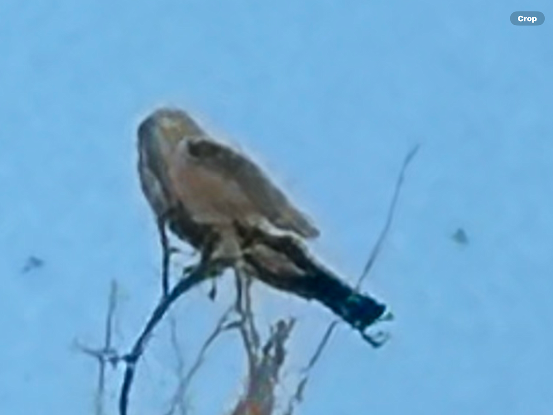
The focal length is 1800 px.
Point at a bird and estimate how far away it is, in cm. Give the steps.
Position in the image: (237, 213)
Endpoints: (137, 131), (371, 323)
Apparent size = sqrt((371 - 137)^2 + (323 - 131)^2) = 303 px
True size ≈ 31.0 cm
Distance from the camera = focal length * true size / apparent size = 1800 * 31.0 / 303 = 184.2 cm
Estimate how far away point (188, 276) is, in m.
1.858
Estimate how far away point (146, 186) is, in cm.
187.4
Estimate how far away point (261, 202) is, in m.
1.841
